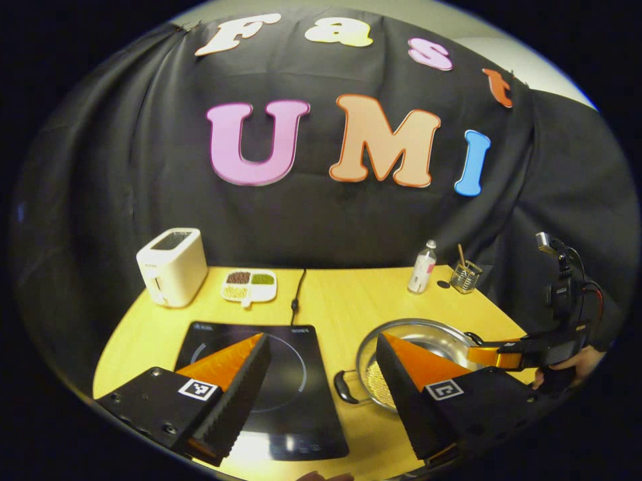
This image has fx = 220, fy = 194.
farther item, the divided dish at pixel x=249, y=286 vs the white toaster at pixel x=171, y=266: the divided dish
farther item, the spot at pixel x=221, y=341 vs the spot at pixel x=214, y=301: the spot at pixel x=214, y=301
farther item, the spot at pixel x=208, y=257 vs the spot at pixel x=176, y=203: the spot at pixel x=208, y=257
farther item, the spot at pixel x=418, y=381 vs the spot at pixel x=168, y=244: the spot at pixel x=168, y=244
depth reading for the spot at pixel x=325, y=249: 73 centimetres
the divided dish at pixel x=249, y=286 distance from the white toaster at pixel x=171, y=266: 24 centimetres
